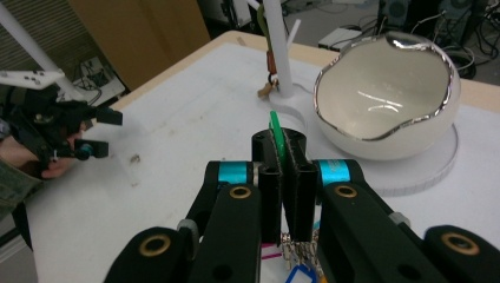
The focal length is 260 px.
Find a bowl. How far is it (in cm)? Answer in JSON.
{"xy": [388, 85], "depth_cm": 29.7}
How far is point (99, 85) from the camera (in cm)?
198.4
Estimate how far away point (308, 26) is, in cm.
203.4
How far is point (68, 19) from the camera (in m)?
2.06
